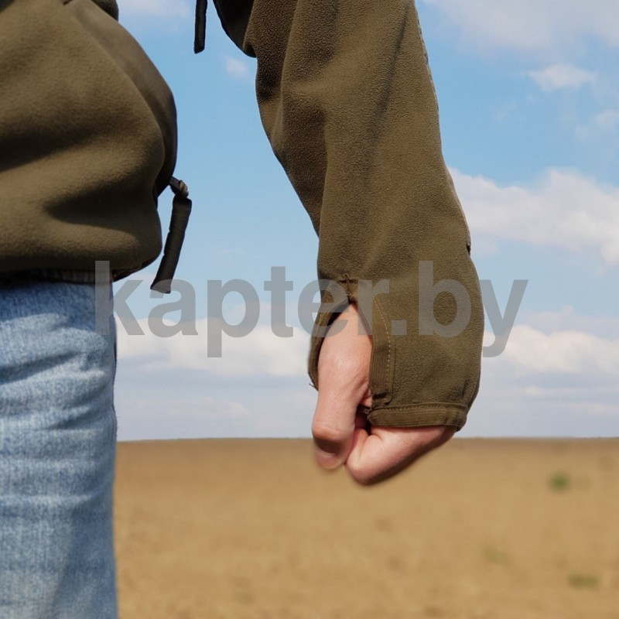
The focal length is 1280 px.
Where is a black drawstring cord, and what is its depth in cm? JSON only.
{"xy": [173, 237], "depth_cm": 83.9}
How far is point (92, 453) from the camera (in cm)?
70.6
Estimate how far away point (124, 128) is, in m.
0.715
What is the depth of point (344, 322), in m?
0.764
